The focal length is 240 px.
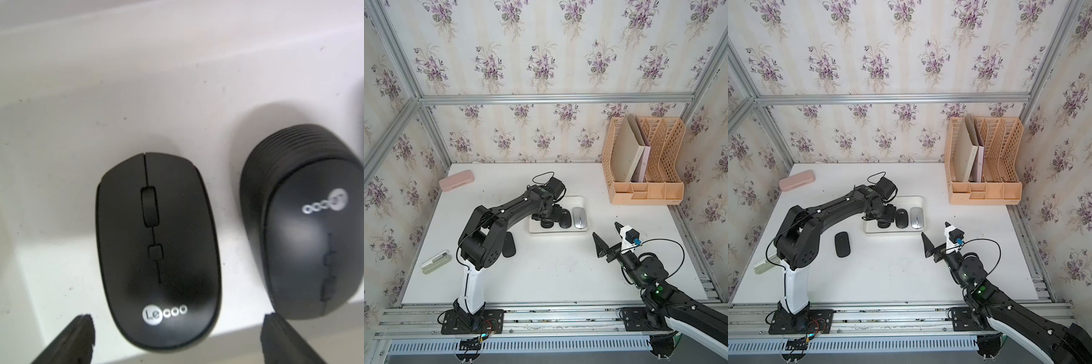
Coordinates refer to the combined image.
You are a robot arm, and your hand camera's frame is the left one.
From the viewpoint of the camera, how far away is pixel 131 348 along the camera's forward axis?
143 millimetres

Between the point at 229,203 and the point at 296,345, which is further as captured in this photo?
the point at 229,203

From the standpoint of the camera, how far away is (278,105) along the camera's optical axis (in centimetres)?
13.1

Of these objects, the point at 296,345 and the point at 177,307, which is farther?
the point at 177,307

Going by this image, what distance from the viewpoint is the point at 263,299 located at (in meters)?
0.145

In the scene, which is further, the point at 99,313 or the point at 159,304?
the point at 99,313

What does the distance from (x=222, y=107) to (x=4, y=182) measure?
123mm

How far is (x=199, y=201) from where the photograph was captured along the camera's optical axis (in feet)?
0.382

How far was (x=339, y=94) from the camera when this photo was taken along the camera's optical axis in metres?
0.133

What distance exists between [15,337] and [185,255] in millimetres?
100

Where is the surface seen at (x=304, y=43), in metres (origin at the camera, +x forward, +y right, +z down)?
(0.128, 0.064, -0.068)

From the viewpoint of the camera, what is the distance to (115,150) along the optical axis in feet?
0.426

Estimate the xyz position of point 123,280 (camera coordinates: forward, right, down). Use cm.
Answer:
(11.1, -2.8, 4.4)

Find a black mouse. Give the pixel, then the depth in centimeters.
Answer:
(157, 252), 11.1 centimeters

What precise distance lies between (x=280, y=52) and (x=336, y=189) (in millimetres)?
72

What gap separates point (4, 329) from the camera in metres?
0.118

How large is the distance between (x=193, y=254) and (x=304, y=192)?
5.7 centimetres

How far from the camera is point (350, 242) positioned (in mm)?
113
